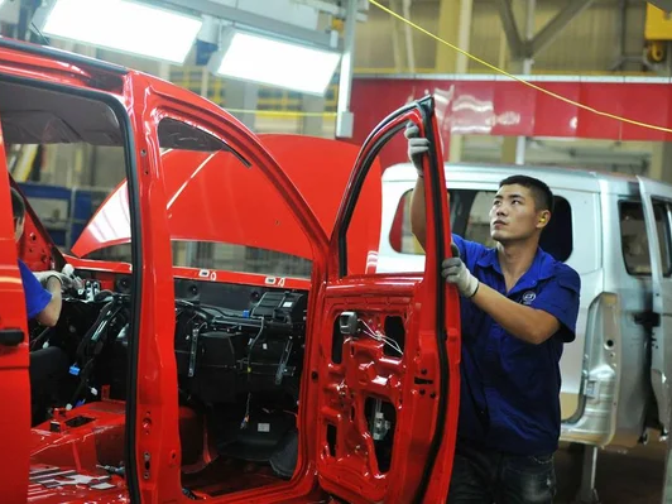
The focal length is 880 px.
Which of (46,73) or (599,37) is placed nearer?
(46,73)

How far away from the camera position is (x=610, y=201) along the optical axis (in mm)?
5593

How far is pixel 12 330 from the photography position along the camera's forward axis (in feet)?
7.82

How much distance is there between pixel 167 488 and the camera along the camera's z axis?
284 centimetres

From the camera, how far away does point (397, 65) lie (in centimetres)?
1385

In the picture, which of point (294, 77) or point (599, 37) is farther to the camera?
point (599, 37)

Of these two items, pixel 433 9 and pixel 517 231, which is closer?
pixel 517 231

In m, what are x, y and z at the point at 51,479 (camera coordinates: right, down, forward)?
(-1.10, 0.88, 3.40)

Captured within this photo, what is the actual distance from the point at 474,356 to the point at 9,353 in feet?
5.15

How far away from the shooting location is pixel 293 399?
13.4 ft

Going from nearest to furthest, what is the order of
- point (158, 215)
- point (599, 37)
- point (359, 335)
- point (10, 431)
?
point (10, 431) < point (158, 215) < point (359, 335) < point (599, 37)

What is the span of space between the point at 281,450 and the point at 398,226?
3008 mm

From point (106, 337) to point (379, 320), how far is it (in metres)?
1.38

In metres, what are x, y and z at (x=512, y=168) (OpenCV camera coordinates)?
(1.18, -0.56, 5.93)

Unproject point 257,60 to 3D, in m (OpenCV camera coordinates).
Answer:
(-0.65, -1.57, 7.20)

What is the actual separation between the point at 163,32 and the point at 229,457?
354 cm

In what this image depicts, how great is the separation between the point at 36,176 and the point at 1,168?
11.2 m

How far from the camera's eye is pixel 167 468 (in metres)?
2.83

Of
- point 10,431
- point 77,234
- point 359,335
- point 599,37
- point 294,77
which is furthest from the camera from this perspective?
point 599,37

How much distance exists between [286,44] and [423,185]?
454 cm

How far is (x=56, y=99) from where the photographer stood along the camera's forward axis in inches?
131

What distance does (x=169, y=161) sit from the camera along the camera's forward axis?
4.50m

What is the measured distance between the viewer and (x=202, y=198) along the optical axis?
4.36 meters
